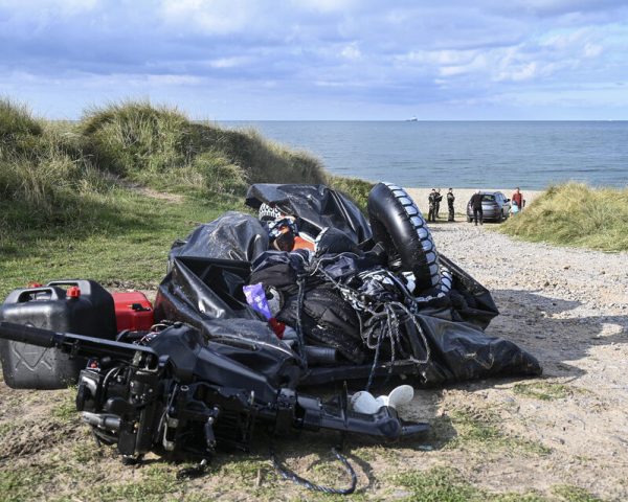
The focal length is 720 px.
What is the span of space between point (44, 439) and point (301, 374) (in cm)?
161

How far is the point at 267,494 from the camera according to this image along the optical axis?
345 centimetres

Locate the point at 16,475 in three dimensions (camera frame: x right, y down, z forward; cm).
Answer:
(-149, 112, 357)

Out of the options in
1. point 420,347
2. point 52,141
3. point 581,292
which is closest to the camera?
point 420,347

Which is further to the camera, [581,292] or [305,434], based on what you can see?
[581,292]

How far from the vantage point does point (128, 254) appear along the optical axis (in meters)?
10.2

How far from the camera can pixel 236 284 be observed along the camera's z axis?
18.5 feet

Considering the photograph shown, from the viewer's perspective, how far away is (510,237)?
1920 cm

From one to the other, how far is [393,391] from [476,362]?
878mm

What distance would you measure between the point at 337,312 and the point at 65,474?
2.20 m

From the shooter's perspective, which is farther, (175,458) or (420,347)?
(420,347)

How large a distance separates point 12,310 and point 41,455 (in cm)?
109

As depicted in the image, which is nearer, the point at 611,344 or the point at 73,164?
the point at 611,344

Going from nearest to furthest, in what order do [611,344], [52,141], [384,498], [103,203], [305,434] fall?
[384,498] < [305,434] < [611,344] < [103,203] < [52,141]

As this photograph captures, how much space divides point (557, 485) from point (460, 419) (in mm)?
943

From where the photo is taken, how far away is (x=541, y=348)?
6320mm

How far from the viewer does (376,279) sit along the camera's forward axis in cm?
541

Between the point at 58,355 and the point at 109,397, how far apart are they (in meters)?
1.22

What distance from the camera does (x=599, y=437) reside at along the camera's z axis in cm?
429

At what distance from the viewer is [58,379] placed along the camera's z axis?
183 inches

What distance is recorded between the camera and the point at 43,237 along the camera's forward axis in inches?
441

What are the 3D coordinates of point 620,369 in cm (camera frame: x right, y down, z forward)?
(242, 94, 566)

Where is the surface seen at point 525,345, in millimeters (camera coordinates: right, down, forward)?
(1898, 848, 6406)
